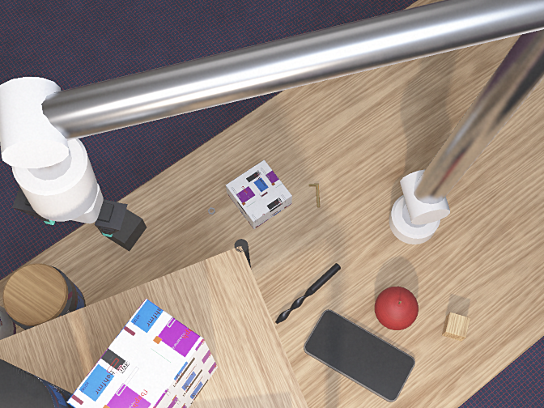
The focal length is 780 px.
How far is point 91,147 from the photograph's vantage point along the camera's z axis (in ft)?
6.285

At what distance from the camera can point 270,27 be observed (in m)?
2.031

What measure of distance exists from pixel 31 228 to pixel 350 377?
1.055 meters

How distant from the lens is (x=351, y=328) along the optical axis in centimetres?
106.9

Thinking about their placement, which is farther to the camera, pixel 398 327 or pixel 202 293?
pixel 398 327

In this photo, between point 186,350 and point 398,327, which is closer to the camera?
point 186,350

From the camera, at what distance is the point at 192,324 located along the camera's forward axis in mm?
806

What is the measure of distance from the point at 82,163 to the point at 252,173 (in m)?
0.426

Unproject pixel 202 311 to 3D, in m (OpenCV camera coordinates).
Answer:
(-0.072, 0.111, 0.811)

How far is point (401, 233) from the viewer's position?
1092 mm

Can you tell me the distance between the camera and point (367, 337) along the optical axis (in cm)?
106.5

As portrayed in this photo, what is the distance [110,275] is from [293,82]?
0.569 meters

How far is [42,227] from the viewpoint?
6.054 feet

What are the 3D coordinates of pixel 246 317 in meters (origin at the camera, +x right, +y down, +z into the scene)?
(-0.026, 0.118, 0.808)

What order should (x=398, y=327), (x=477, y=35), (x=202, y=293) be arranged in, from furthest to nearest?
(x=398, y=327) > (x=202, y=293) > (x=477, y=35)

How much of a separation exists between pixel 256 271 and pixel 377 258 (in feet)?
0.573

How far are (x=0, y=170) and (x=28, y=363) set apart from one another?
47.28 inches

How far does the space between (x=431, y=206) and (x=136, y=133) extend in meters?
1.086

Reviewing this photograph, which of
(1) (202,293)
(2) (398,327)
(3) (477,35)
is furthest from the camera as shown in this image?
(2) (398,327)

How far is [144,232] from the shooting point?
1.129 metres

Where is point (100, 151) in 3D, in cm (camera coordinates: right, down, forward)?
(-41.7, -12.7, 191.2)

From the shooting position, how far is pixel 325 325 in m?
1.071

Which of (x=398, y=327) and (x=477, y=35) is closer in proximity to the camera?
(x=477, y=35)
